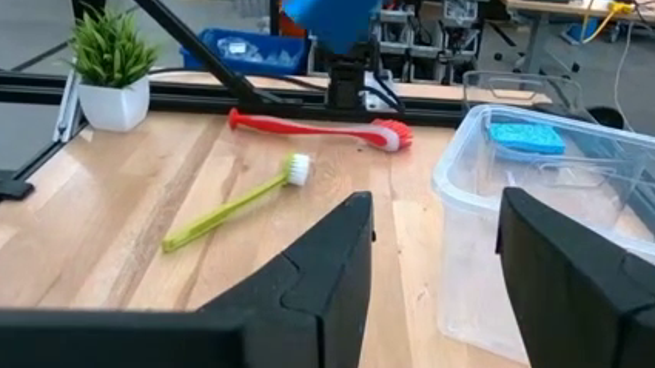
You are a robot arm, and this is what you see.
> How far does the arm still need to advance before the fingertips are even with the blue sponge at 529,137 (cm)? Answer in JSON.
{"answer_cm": 35.9}
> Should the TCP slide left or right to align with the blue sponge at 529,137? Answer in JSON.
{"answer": "right"}
